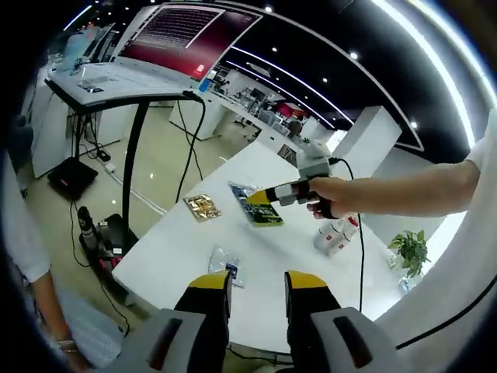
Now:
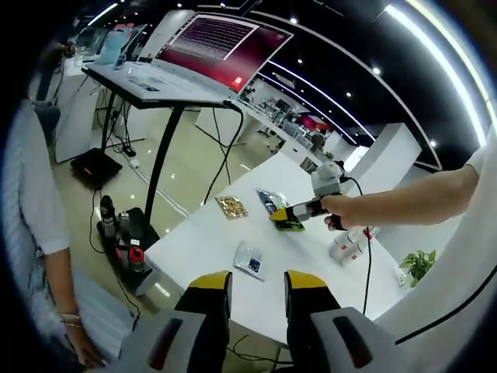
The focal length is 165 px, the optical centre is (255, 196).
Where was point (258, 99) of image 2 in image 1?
[233, 90]
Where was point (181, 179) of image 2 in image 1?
[158, 178]
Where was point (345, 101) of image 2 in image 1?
[321, 87]
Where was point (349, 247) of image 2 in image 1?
[335, 237]
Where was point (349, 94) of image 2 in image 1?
[325, 79]
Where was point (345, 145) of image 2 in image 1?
[323, 130]
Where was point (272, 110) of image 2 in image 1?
[247, 100]
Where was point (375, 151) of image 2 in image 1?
[354, 135]
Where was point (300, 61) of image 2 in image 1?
[274, 49]
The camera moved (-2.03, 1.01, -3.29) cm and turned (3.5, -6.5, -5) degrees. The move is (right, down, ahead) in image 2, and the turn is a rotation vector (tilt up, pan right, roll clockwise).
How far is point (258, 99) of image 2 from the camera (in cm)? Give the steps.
In image 1: (233, 90)
Lens distortion: too large to triangulate
Depth by eye: about 548.6 cm
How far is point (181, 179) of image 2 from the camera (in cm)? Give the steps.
In image 1: (158, 178)
Lens distortion: too large to triangulate
Depth by eye: about 150.3 cm
